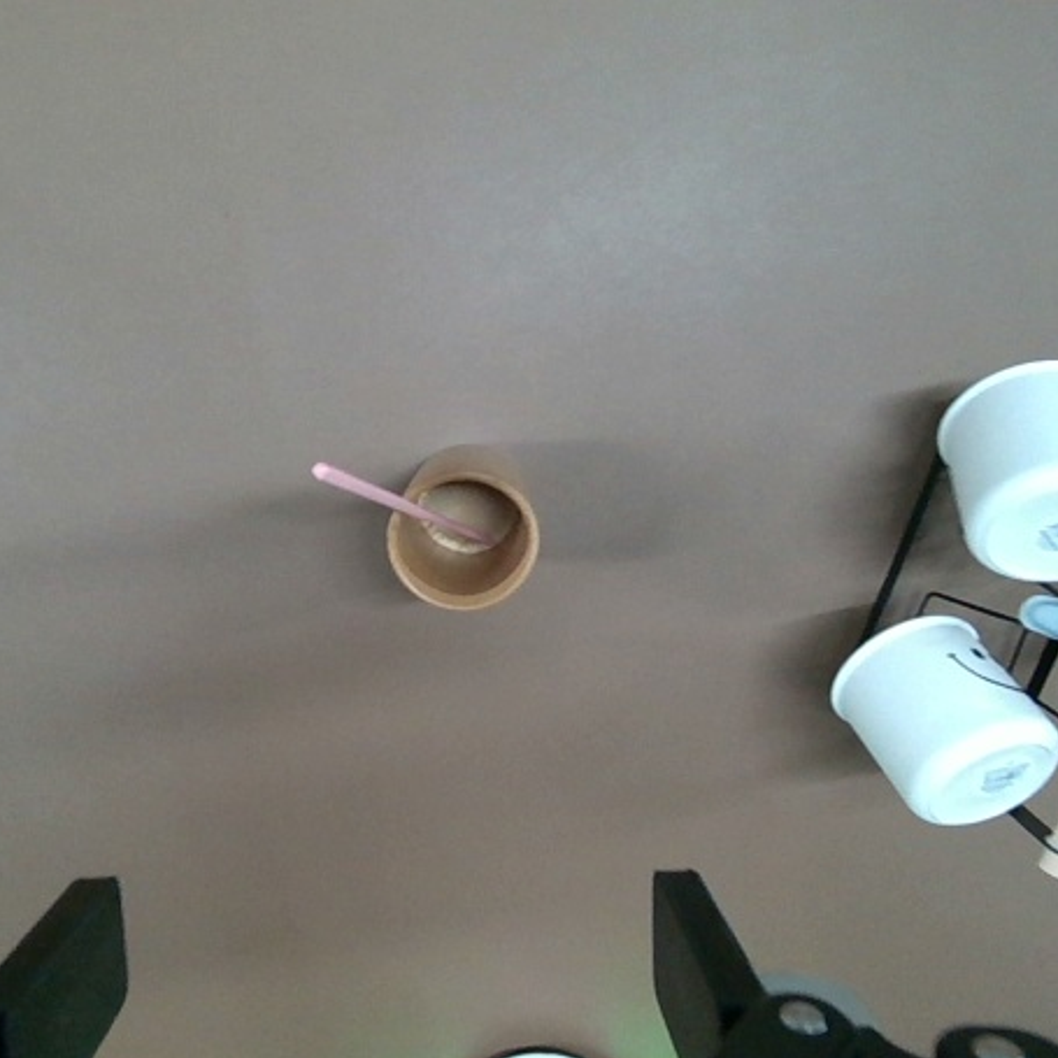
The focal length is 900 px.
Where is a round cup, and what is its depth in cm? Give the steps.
Location: (945, 719)
Endpoints: (882, 636), (1013, 808)
Size in the image = √((1013 − 882)² + (808 − 636)²) = 216 px
Physical size ≈ 11.5 cm
Depth = focal length × physical size ÷ size in the image = 900 × 11.5 ÷ 216 = 47.9 cm
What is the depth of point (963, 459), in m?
0.496
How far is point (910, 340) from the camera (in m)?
0.573
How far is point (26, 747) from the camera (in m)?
0.668
